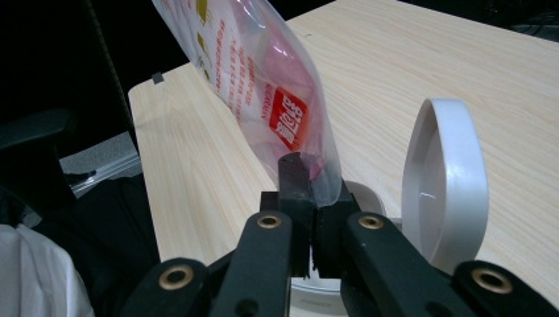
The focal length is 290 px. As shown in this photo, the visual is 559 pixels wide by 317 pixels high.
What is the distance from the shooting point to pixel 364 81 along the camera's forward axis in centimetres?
44.0

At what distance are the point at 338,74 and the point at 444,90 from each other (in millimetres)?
159

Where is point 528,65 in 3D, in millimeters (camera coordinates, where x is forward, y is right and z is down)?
(389, 340, -127)

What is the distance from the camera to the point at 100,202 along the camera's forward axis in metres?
0.462

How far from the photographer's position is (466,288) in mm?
53

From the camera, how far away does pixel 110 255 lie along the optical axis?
385 millimetres

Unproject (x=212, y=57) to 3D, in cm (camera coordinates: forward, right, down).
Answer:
(12.7, -2.9, -4.5)

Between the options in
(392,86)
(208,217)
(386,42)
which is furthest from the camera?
(386,42)

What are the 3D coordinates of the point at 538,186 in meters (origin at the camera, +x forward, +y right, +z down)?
(0.269, 0.246, 0.027)

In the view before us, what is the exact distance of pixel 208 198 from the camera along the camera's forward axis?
344 millimetres

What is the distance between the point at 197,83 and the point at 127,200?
24.3 cm

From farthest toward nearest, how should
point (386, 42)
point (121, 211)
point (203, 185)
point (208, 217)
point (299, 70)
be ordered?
point (386, 42)
point (121, 211)
point (203, 185)
point (208, 217)
point (299, 70)

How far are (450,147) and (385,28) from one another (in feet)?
1.716

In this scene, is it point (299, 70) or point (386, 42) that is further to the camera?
point (386, 42)

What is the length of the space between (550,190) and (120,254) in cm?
50.6

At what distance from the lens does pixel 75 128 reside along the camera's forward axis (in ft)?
1.516

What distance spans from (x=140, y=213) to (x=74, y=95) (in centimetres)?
97.4

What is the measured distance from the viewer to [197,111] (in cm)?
47.9

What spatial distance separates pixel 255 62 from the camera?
9.9cm

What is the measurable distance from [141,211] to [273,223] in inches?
17.13

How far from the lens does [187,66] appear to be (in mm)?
607

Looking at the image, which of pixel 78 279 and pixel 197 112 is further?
pixel 197 112

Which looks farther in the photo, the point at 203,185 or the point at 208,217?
the point at 203,185
